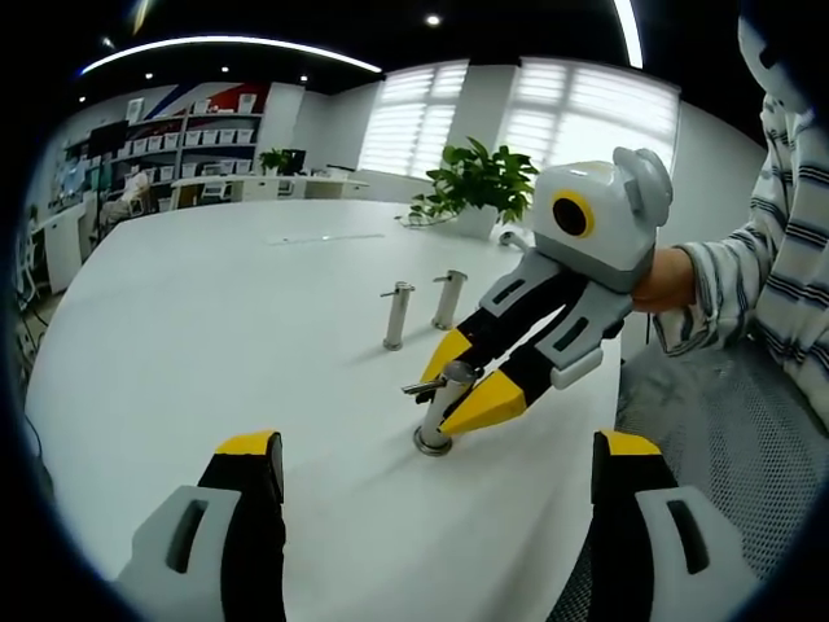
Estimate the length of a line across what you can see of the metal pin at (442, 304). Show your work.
Physical span ≈ 6.8 cm
Edges: (436, 326), (453, 269)
Apparent span = √((453 - 436)² + (326 - 269)²) = 59 px
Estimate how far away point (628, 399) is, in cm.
28.4
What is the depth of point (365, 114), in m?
3.572
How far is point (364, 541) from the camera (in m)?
0.101
